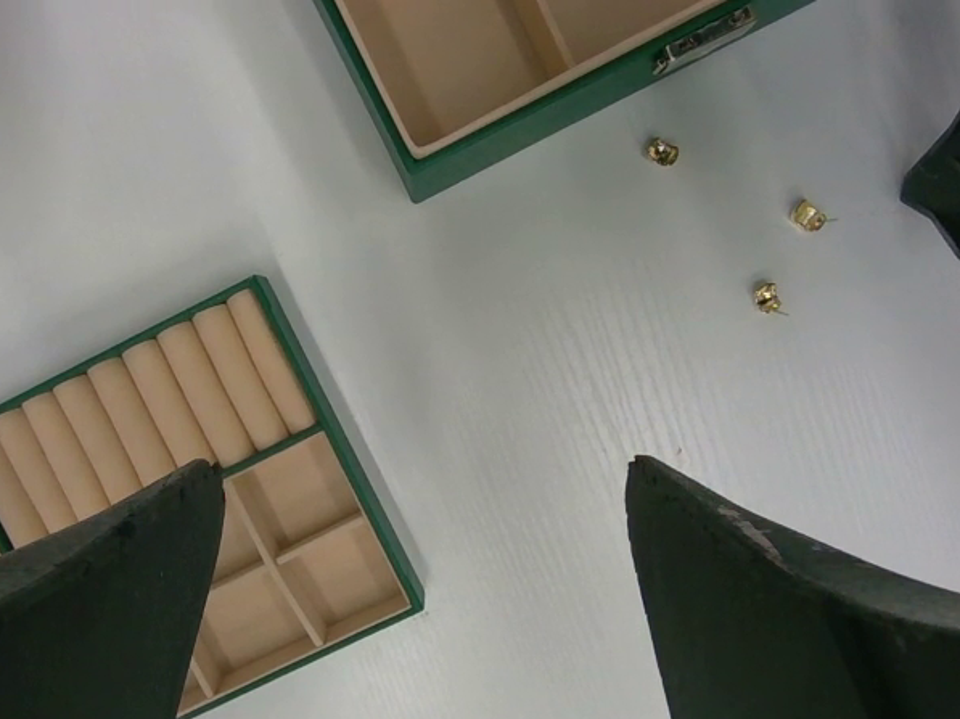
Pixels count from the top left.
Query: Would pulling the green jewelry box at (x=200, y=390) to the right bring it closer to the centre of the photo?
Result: Yes.
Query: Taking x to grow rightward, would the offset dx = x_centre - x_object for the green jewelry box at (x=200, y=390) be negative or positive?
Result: Positive.
